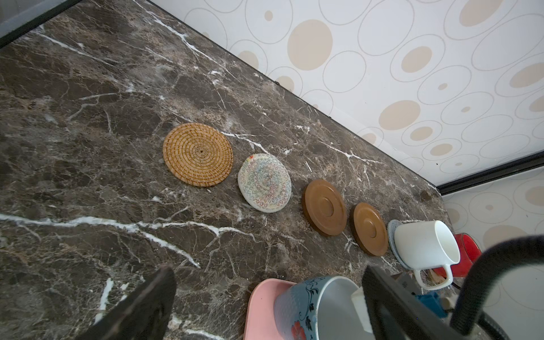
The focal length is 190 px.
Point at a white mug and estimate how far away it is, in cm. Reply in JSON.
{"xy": [425, 244], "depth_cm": 39.3}
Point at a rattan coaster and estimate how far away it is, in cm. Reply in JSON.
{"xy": [197, 150], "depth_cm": 30.1}
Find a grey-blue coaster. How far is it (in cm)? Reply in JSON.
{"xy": [393, 223], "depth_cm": 48.5}
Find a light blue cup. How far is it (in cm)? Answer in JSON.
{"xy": [316, 300], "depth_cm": 18.5}
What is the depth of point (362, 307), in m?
0.157
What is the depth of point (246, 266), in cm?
27.3
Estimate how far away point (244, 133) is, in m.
0.371
